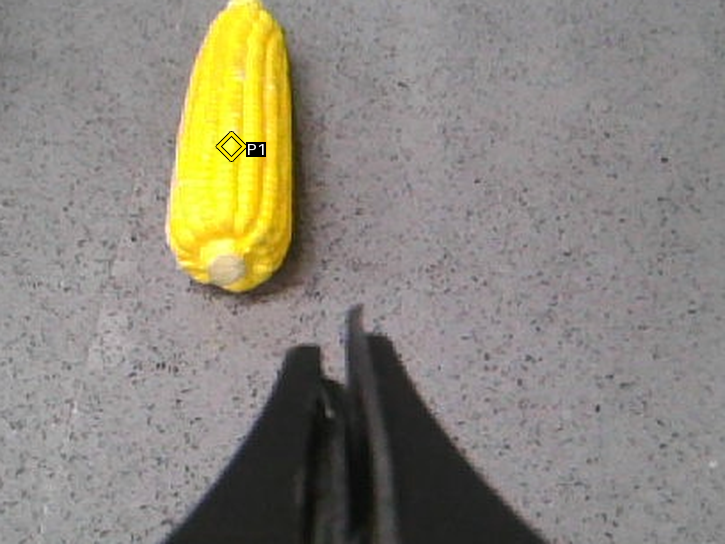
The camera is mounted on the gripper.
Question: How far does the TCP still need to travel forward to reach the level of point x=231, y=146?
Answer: around 9.0 inches

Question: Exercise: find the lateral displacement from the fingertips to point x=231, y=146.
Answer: left: 1.6 inches

